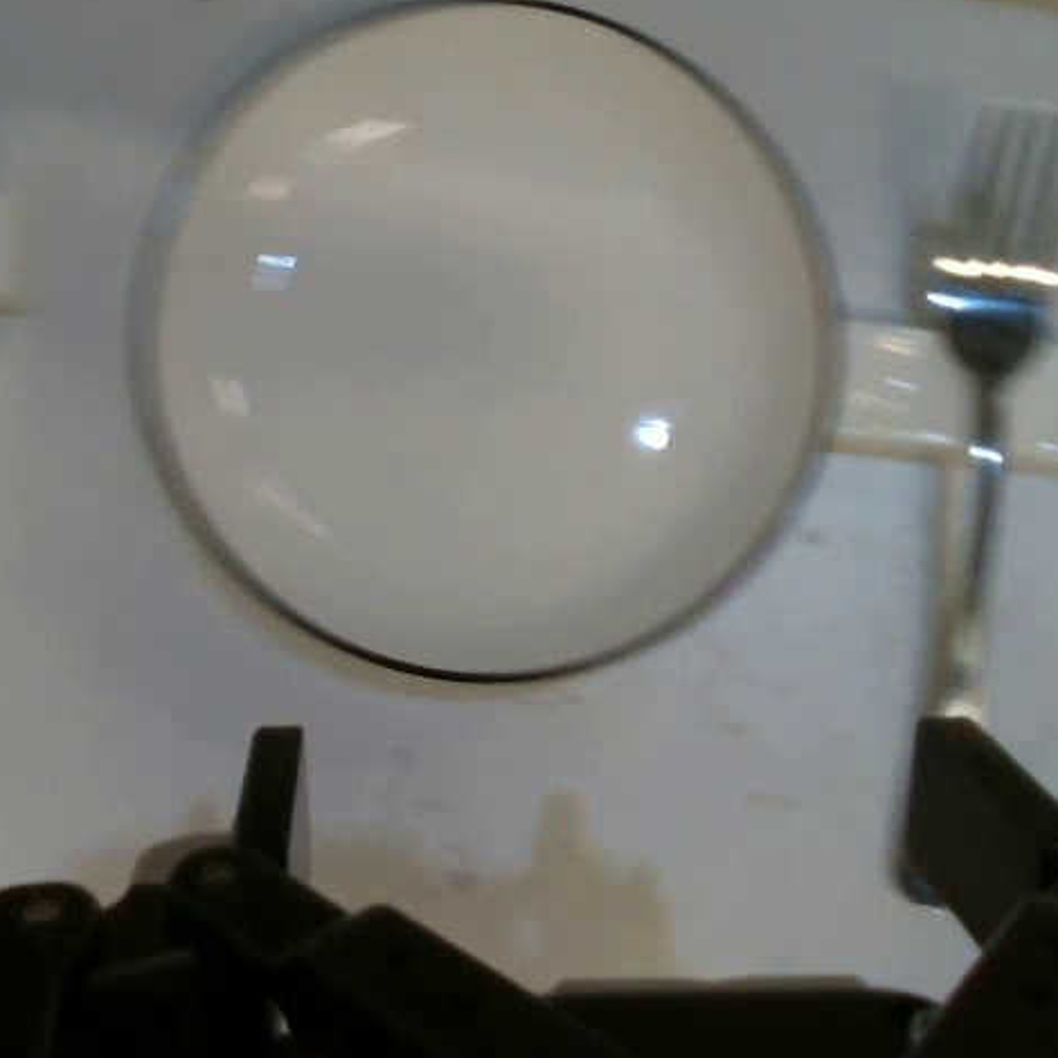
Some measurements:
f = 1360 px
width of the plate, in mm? 191mm
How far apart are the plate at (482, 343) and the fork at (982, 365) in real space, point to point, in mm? 133mm
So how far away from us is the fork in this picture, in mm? 365mm
